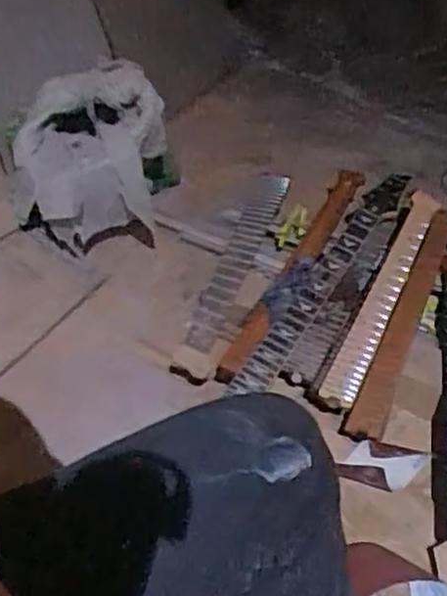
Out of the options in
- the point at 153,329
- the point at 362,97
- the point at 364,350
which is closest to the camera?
the point at 364,350

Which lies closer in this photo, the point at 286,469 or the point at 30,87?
the point at 286,469

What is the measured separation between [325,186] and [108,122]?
479 mm

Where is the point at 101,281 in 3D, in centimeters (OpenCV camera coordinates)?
(-24.1, -3.3, 143.8)

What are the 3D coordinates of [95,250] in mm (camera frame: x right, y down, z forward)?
(-258, -97, 1469)

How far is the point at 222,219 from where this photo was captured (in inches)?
60.52

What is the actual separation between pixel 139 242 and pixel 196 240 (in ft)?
0.373

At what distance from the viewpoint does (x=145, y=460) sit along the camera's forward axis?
0.517 meters

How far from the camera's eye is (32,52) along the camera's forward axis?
4.871ft

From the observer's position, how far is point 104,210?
1.328 m

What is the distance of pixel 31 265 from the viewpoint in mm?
1414

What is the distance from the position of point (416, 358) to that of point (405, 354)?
0.188 feet

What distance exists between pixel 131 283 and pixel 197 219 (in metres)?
0.236

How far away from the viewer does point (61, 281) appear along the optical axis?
141.6 cm

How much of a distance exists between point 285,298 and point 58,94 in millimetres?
611

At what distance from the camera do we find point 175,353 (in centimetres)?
122.4

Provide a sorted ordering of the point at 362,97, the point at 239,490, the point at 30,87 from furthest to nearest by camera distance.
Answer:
1. the point at 362,97
2. the point at 30,87
3. the point at 239,490

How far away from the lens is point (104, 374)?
1.313m

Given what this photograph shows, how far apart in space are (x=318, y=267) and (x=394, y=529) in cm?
45.2

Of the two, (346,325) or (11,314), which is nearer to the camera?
(346,325)

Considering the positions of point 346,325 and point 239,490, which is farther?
point 346,325

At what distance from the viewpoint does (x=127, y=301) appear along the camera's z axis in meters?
1.399

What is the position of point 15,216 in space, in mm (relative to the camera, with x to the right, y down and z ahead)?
(-398, -156, 1405)
